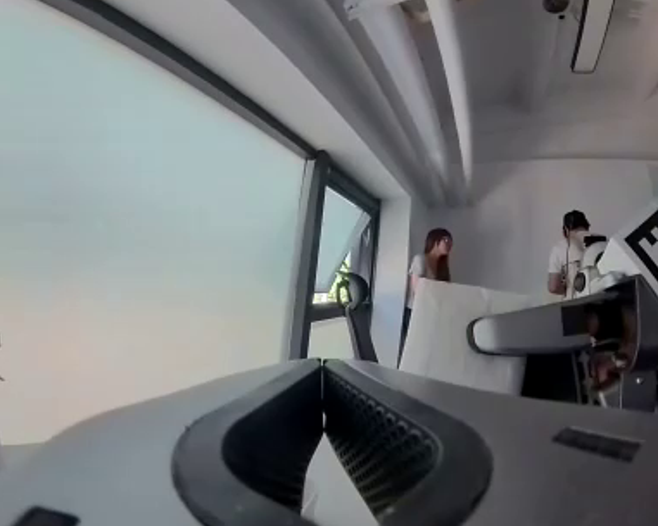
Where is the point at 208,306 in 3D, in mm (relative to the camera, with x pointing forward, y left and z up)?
(957, 466, -174)

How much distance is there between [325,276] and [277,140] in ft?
3.543

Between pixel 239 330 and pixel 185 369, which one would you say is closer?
pixel 185 369

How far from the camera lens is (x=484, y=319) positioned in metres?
0.163

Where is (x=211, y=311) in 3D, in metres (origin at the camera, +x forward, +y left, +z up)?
(0.971, 0.458, -0.196)

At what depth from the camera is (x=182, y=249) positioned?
84.7cm

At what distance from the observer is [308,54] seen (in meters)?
0.764

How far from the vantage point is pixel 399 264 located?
2.020 metres

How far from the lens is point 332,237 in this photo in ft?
6.365

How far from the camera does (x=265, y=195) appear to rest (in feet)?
3.840

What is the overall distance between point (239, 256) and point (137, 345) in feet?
1.708

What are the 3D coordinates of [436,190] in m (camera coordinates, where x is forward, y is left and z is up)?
(2.376, -1.052, 0.696)

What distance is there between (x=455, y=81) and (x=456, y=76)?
1.47 inches

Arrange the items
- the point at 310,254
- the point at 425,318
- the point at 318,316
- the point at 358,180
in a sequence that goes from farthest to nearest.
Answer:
the point at 358,180
the point at 318,316
the point at 310,254
the point at 425,318

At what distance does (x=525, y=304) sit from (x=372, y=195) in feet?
6.442

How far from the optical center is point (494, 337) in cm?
15.7

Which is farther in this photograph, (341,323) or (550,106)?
(550,106)

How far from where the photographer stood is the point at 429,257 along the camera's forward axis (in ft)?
6.501

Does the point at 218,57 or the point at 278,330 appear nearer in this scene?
the point at 218,57

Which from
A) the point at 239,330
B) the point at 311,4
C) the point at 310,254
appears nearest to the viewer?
the point at 311,4

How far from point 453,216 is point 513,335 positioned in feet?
9.500

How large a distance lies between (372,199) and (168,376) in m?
1.790

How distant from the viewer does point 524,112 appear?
2330 millimetres
